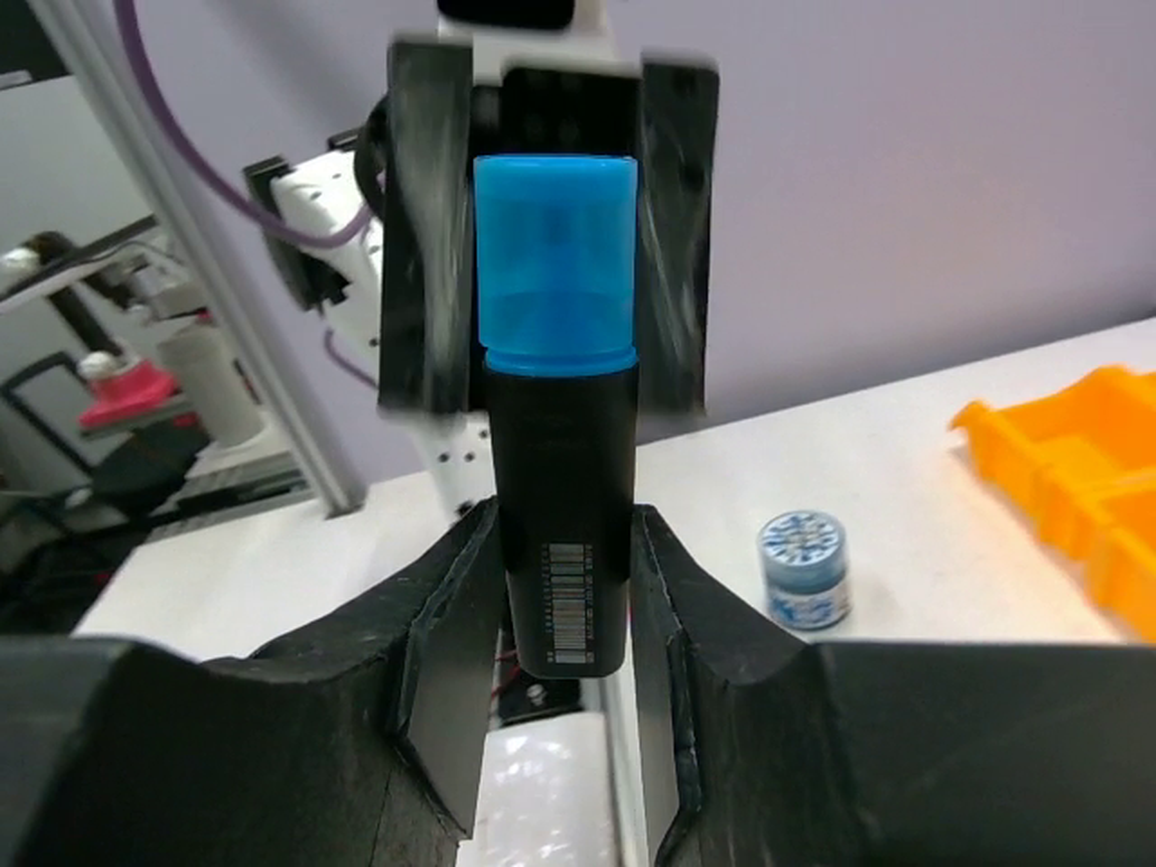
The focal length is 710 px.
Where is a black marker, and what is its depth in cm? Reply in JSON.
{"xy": [557, 488], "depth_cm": 12.8}
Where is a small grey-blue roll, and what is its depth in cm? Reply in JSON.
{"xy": [802, 566], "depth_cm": 52.1}
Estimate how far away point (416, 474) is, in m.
0.90
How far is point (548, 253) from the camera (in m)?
0.11
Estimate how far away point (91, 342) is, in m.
1.31
